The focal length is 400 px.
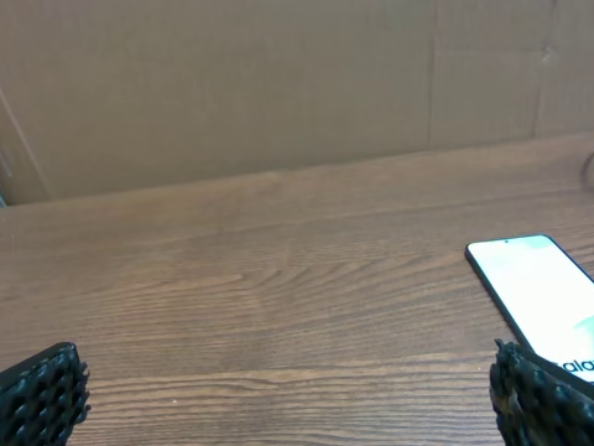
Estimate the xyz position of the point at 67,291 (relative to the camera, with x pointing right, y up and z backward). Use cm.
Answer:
(-24.8, -7.4, -42.0)

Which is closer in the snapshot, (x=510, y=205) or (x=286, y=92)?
(x=510, y=205)

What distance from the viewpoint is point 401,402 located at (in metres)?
0.265

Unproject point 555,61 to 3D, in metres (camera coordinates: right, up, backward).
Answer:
(0.342, 0.215, -0.548)

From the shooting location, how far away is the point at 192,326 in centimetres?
35.0

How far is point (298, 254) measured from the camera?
1.386 ft

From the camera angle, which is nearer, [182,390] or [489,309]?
[182,390]

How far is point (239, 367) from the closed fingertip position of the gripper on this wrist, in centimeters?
22.8

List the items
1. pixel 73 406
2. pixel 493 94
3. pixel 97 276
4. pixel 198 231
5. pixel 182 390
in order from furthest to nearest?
pixel 493 94
pixel 198 231
pixel 97 276
pixel 182 390
pixel 73 406

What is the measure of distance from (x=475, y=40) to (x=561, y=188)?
0.732 ft

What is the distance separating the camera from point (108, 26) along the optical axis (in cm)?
55.2

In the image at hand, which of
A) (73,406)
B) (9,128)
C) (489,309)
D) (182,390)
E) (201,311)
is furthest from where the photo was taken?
(9,128)

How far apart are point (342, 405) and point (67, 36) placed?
2.001ft

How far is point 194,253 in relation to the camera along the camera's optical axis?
17.81 inches

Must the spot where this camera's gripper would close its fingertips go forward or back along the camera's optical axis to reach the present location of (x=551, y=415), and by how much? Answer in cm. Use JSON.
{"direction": "back", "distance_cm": 2.1}

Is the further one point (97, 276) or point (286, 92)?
point (286, 92)

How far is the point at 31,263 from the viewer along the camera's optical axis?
19.06 inches

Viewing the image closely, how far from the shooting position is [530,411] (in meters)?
0.080

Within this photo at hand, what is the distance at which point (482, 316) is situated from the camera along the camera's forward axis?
0.319 m

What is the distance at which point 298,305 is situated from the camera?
14.03 inches

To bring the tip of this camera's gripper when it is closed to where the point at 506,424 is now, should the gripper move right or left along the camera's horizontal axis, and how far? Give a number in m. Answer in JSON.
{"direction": "right", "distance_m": 0.051}

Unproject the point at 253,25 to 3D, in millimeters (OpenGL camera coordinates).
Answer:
(-60, 267, -541)

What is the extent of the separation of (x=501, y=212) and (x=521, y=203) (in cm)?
3.1

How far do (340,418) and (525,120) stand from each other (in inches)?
20.40

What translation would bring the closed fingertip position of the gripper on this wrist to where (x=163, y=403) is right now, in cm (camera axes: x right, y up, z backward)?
(-9.1, -9.7, -19.1)

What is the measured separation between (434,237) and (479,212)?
69 millimetres

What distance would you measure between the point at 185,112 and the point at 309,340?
0.431 metres
